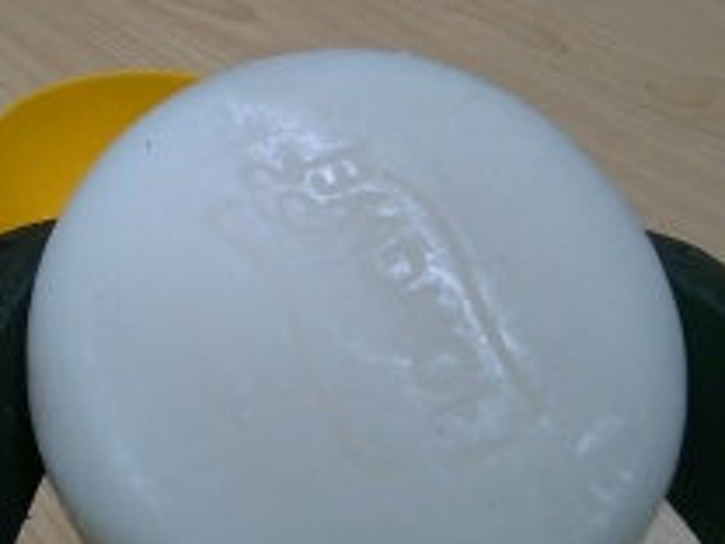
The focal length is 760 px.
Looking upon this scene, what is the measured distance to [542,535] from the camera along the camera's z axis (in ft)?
0.222

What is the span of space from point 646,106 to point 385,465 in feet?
0.737

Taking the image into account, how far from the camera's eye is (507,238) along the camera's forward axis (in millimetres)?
75

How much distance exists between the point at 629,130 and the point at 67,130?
0.175m

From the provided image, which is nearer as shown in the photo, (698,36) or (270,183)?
(270,183)

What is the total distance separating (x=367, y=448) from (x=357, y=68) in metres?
0.040

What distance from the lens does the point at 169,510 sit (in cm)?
6.4

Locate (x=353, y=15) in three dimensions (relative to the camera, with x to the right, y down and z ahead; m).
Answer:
(-0.004, -0.094, 0.276)

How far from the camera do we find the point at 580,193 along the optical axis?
8.0 centimetres

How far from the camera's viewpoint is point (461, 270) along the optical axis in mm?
73

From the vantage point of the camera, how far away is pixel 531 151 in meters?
0.080

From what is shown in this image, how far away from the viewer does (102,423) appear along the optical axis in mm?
66

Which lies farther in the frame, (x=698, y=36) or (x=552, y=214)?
(x=698, y=36)

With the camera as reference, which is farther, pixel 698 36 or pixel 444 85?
pixel 698 36

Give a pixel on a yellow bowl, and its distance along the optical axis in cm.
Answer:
[60,148], 18.4 cm

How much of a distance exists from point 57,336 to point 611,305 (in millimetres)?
53

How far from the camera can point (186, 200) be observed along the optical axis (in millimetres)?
73

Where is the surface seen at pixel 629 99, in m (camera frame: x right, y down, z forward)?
(0.087, -0.057, 0.261)
